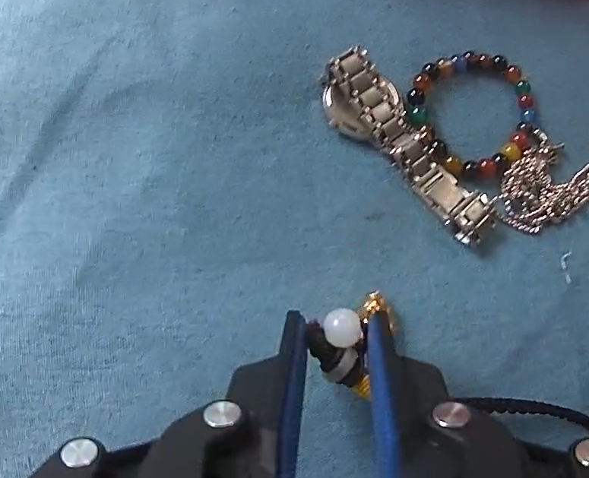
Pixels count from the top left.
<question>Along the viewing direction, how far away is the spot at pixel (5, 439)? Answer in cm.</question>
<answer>approximately 11.9 cm</answer>
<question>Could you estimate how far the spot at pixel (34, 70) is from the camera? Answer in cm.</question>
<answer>approximately 15.9 cm</answer>
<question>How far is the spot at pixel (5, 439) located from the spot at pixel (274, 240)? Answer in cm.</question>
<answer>approximately 11.3 cm</answer>
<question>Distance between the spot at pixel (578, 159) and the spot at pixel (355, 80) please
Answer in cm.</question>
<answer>approximately 11.3 cm</answer>
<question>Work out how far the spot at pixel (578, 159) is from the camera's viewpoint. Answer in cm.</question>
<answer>approximately 18.5 cm</answer>
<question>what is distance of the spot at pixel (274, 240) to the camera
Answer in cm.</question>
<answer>approximately 15.3 cm</answer>
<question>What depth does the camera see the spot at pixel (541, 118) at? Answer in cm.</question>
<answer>approximately 18.9 cm</answer>
